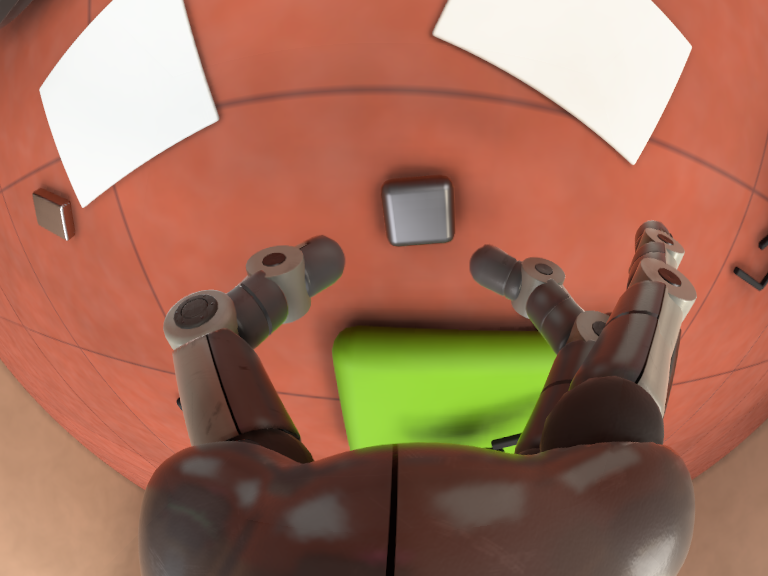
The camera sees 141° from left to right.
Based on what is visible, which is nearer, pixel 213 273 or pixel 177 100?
pixel 177 100

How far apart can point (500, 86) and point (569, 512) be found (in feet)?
0.710

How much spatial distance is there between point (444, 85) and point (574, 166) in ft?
0.367

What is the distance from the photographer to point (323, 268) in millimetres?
136

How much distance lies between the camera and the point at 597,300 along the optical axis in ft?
0.858

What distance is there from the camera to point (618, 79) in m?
0.140

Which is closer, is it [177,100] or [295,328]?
[177,100]

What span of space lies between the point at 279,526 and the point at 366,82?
0.700ft

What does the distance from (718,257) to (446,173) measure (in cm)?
34.9

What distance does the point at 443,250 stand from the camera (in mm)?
242

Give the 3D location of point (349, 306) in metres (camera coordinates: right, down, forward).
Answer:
(-0.031, 0.017, 0.283)

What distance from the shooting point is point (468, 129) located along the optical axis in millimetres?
184

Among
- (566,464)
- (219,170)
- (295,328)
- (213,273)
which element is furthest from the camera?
(295,328)

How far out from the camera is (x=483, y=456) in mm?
35

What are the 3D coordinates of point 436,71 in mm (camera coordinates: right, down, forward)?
(33, -137, 163)

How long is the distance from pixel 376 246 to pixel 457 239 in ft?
0.209

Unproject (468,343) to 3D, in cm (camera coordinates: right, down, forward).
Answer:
(7.3, 4.8, 26.0)

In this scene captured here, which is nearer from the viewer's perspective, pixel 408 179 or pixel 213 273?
pixel 408 179

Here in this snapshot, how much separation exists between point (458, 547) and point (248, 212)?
0.254 metres

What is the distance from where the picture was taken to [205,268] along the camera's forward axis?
26.7cm

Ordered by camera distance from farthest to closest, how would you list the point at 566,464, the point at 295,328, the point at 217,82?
the point at 295,328
the point at 217,82
the point at 566,464

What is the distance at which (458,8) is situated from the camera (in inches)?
5.17

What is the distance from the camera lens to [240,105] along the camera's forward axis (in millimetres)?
179
